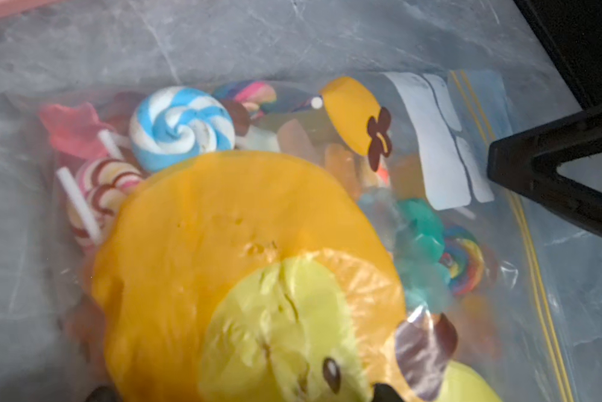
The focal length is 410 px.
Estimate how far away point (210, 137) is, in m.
0.11
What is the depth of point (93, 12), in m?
0.13
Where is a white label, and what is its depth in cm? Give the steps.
Pixel: (446, 180)
Endpoints: (407, 73), (454, 207)
Size in the image = √((454 − 407)² + (207 − 73)²) = 142 px
Real size ≈ 5.5 cm
Depth = focal length × real size / size in the image = 410 × 5.5 / 142 = 15.9 cm
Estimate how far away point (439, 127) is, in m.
0.17
